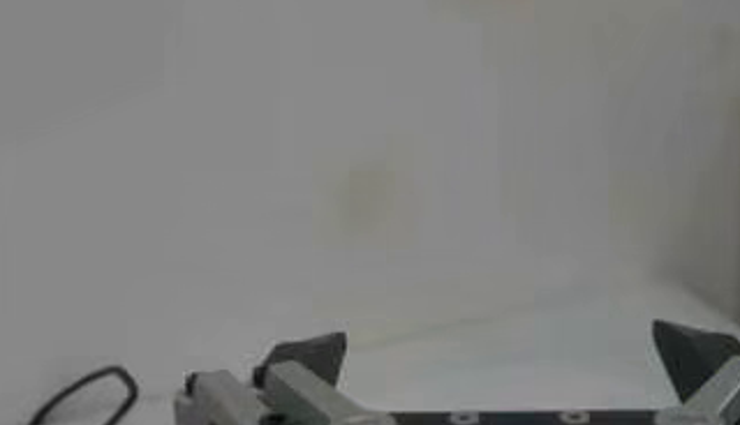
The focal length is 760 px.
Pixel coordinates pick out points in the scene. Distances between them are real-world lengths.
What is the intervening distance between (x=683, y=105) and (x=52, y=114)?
57.9 cm

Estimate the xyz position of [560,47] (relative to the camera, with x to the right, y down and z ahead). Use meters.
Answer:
(0.182, -0.157, 0.701)

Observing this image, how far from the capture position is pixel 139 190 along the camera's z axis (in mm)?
686

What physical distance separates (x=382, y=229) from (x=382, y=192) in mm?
35

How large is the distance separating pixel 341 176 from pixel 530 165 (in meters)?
0.181

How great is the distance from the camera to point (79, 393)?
2.347ft

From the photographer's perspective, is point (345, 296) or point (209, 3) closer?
point (209, 3)

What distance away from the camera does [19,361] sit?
706mm

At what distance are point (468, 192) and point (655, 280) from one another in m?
0.224

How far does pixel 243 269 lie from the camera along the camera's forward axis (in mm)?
709

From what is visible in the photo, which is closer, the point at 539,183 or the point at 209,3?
the point at 209,3

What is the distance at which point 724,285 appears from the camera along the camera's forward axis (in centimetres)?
77.4

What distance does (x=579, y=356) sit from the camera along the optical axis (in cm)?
62.4

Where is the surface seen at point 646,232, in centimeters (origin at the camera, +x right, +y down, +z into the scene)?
(28.1, 2.0, 74.9)

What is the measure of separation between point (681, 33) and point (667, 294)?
258mm

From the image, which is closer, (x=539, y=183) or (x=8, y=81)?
(x=8, y=81)

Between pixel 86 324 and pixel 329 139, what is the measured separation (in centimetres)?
26.5

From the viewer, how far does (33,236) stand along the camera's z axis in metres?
0.686

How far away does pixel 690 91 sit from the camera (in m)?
0.724

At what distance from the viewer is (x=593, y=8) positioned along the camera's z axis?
2.284ft

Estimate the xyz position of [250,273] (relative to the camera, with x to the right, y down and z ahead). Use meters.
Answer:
(-0.104, 0.054, 0.710)
